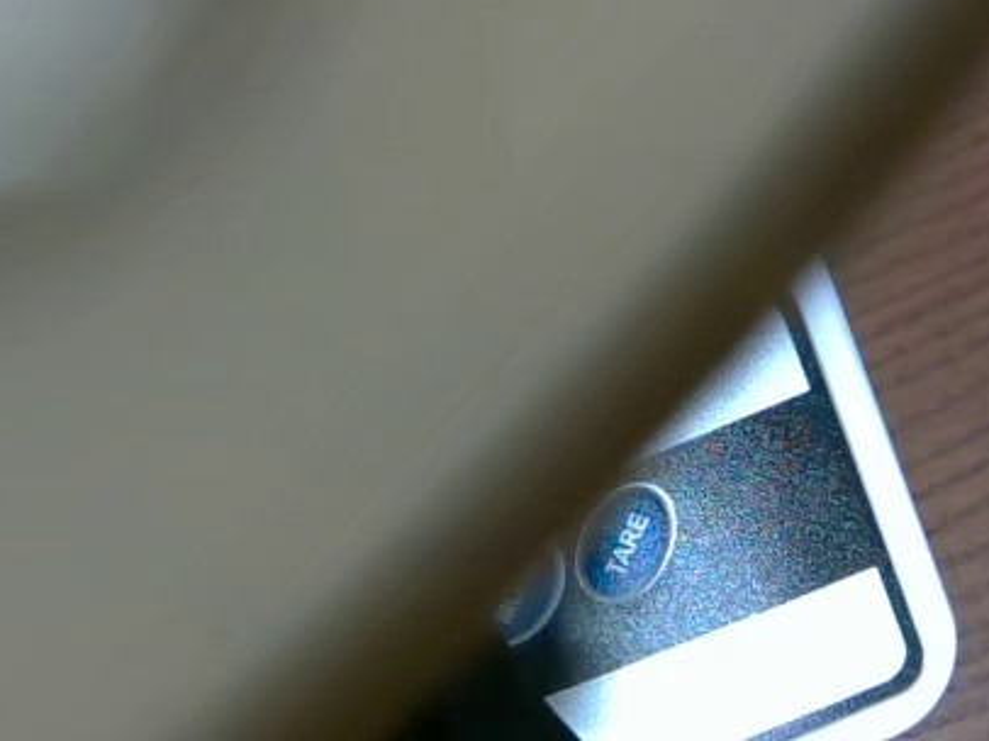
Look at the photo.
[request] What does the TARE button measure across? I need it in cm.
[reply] about 1.1 cm
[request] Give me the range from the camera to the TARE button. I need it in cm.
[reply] about 9.4 cm
